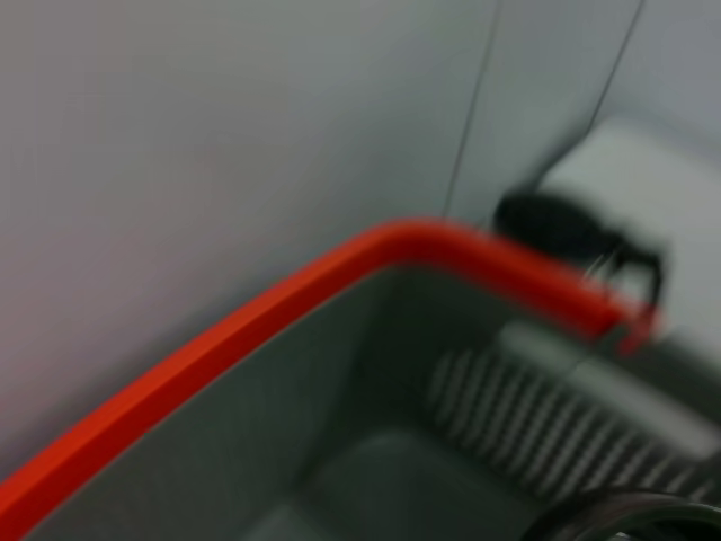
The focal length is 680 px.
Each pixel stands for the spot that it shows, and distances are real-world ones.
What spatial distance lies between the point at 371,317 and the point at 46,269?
0.554ft

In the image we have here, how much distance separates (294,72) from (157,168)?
80 mm

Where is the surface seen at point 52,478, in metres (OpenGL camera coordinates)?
(-0.109, -0.074, -0.250)

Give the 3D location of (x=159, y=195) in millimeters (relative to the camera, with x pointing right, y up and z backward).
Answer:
(-82, 34, -292)

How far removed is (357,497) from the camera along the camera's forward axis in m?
0.45

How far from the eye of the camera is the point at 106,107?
24.8 cm

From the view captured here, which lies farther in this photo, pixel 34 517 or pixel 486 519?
pixel 486 519

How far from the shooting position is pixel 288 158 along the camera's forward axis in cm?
34.8

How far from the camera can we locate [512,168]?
0.62m

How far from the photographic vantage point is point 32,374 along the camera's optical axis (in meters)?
0.29

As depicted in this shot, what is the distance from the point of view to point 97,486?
0.28m

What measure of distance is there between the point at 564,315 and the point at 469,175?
0.22 metres

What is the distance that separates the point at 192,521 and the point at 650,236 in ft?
1.79

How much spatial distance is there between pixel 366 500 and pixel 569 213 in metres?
0.27

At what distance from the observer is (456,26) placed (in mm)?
410

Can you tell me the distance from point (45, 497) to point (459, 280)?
0.22 meters

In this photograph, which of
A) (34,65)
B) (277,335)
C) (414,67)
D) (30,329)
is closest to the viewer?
(34,65)

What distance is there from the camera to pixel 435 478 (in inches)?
18.07

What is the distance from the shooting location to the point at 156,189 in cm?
28.9

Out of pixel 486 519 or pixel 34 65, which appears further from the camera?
pixel 486 519

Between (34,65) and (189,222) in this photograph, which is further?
(189,222)

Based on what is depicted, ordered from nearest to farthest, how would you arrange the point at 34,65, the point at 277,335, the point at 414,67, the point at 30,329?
the point at 34,65 < the point at 30,329 < the point at 277,335 < the point at 414,67

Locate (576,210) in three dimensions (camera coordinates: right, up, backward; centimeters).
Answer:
(17.5, 5.1, -54.1)
